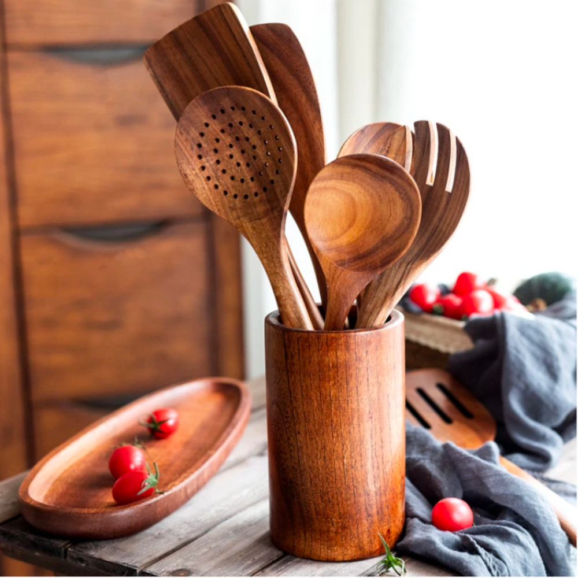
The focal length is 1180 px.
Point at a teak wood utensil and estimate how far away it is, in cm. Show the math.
Pixel: (215, 67)
Opposite edges: (190, 21), (322, 326)
Apparent size = √((322 - 190)² + (326 - 21)²) = 332 px
True size ≈ 24.8 cm
Distance from the camera = focal length × true size / apparent size = 1180 × 24.8 / 332 = 88.1 cm
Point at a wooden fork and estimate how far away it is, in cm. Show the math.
Pixel: (436, 218)
Opposite edges: (382, 323), (453, 134)
Apparent size = √((453 - 382)² + (323 - 134)²) = 202 px
True size ≈ 14.8 cm
Distance from the camera = focal length × true size / apparent size = 1180 × 14.8 / 202 = 86.5 cm
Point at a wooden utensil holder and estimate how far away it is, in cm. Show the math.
Pixel: (336, 439)
Opposite edges: (334, 332), (336, 559)
Apparent size = √((336 - 334)² + (559 - 332)²) = 227 px
True size ≈ 16.5 cm
Distance from the camera = focal length × true size / apparent size = 1180 × 16.5 / 227 = 85.8 cm
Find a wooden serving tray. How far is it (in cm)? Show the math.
Pixel: (176, 457)
Opposite edges: (27, 519), (249, 400)
Apparent size = √((249 - 27)² + (519 - 400)²) = 252 px
True size ≈ 21.4 cm
Distance from the camera = focal length × true size / apparent size = 1180 × 21.4 / 252 = 100.2 cm
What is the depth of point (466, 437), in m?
1.103
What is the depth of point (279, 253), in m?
0.854
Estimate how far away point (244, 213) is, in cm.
84.0
